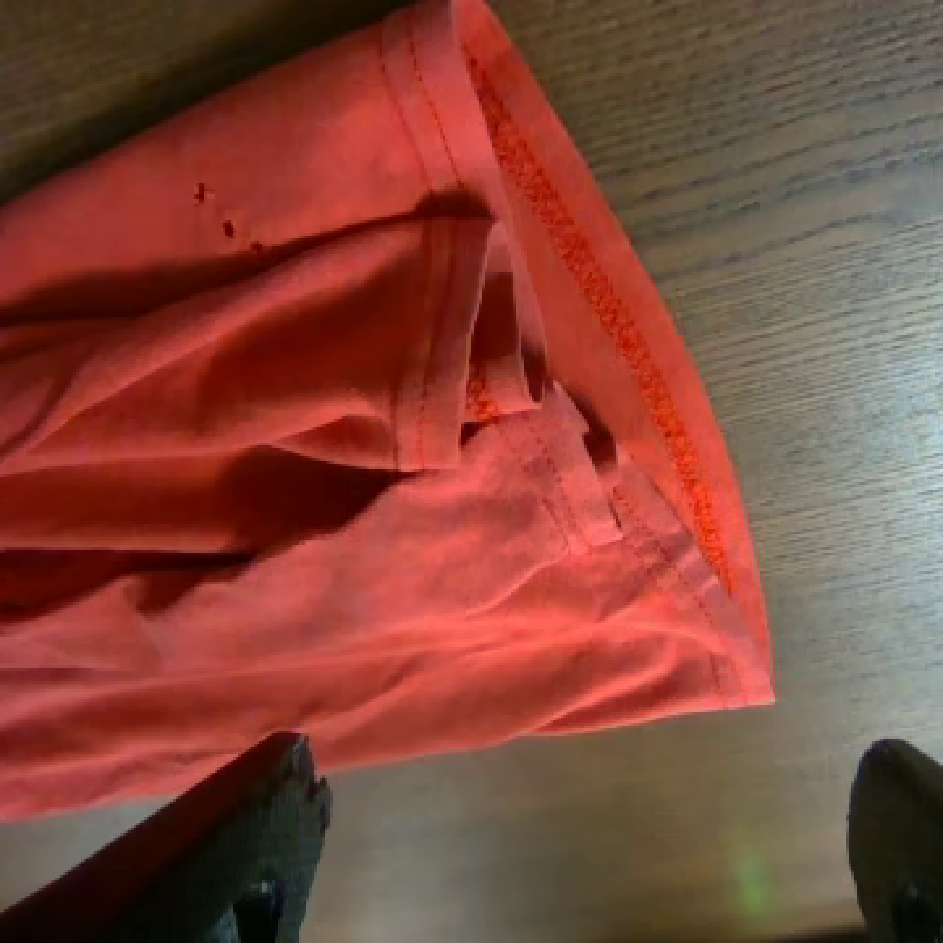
**lateral offset of the red fabric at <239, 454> from the gripper fingers (cm)? Number only. Count right as positive.**
-8.5

**Along the approach axis only, how far from the fingertips to the red fabric (cm)? Number only.**
11.8

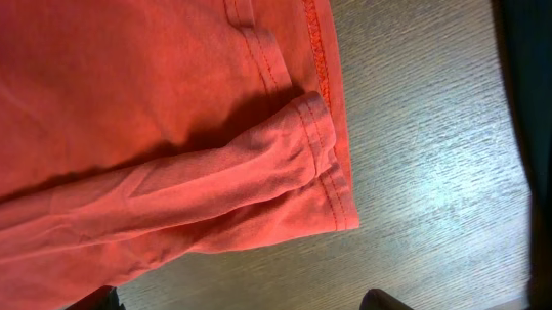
**lateral offset of the red fabric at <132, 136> from the gripper fingers (cm)? Number only. Positive means right.**
-7.0

**Along the approach axis only, how far from the fingertips to the red fabric (cm)? Number only.**
13.5

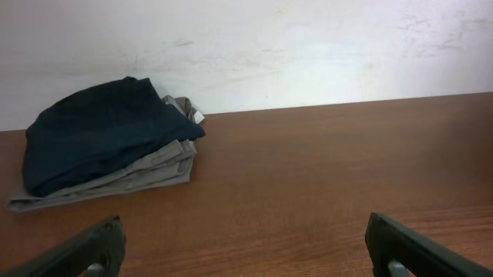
**lateral offset of the fabric at <110, 124> from the gripper fingers (cm)? Number only. Positive means right.**
-24.5

**Along the approach axis only, how far from the fingertips to the fabric at <110, 124> (cm)? Number only.**
34.0

